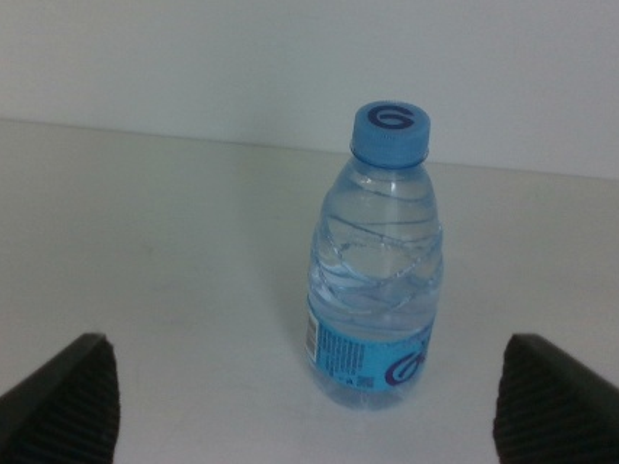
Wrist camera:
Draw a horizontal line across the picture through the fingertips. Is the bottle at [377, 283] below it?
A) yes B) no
B
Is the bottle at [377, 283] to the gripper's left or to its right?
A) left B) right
B
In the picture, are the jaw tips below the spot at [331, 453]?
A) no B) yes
A
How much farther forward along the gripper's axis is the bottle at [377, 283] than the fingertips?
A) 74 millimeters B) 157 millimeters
B
